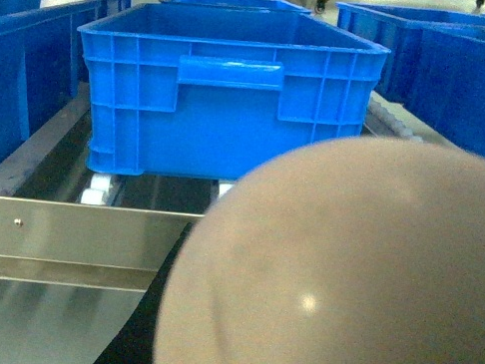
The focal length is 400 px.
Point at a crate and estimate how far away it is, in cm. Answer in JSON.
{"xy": [203, 95], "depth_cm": 42.8}
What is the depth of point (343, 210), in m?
0.076
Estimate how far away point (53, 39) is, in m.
0.569
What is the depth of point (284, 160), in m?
0.098
